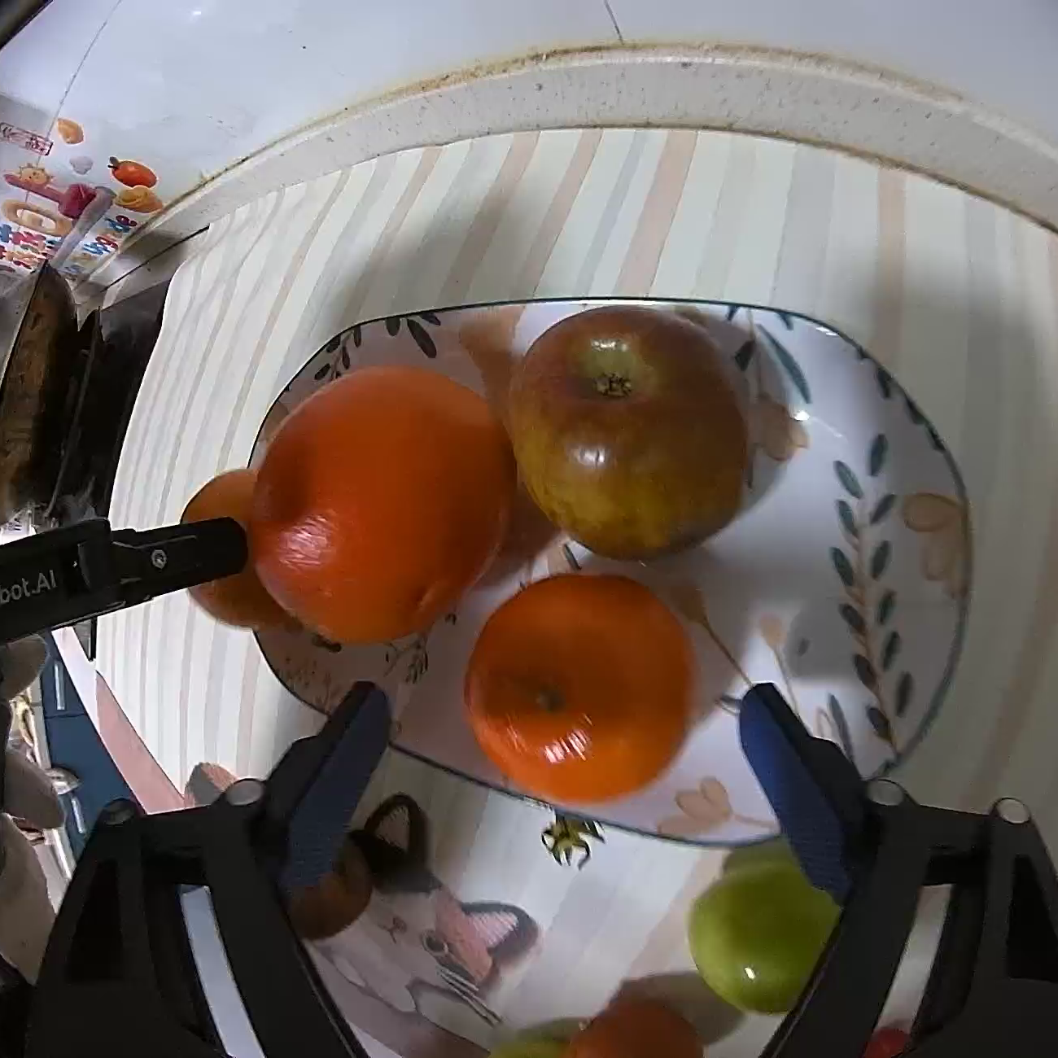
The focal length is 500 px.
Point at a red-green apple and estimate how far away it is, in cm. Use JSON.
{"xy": [631, 428], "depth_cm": 10.1}
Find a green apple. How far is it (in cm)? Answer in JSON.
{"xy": [761, 935], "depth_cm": 9.9}
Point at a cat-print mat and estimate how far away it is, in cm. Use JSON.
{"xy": [444, 929], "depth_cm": 18.1}
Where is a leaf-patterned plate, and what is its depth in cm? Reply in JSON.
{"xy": [915, 487], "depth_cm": 11.4}
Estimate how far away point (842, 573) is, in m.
0.132
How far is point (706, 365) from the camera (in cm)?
10.2
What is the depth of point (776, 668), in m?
0.138
